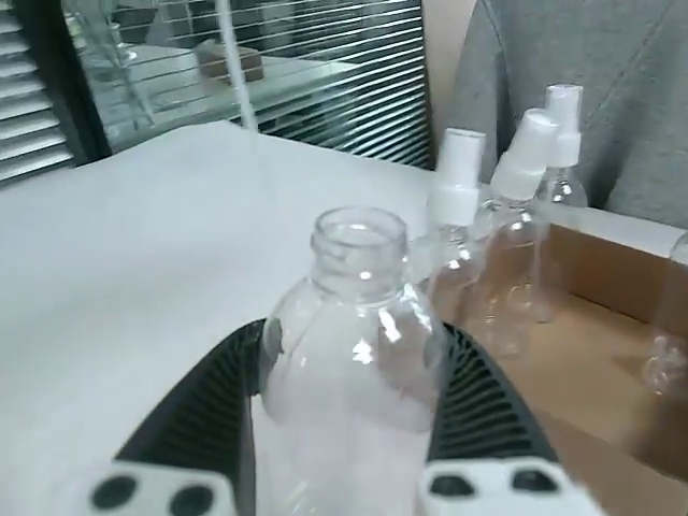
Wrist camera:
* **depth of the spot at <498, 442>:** 3.4 inches
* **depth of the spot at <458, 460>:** 3.2 inches
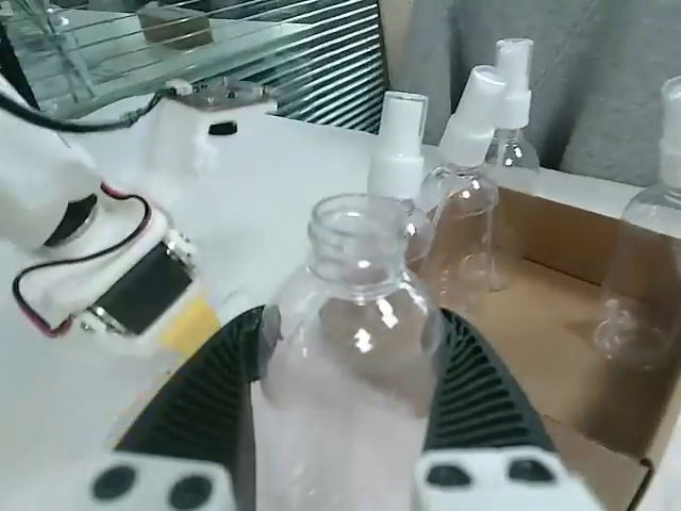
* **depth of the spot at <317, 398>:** 4.5 inches
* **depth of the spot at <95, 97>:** 27.8 inches
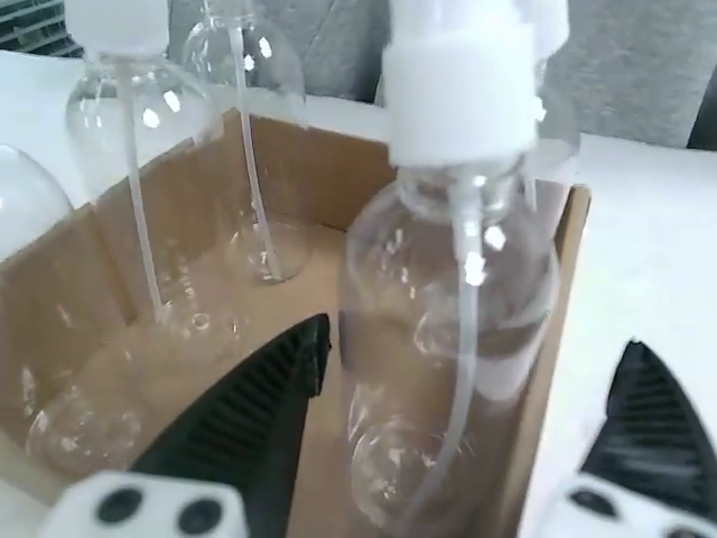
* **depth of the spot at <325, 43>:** 13.6 inches
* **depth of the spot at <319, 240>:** 9.7 inches
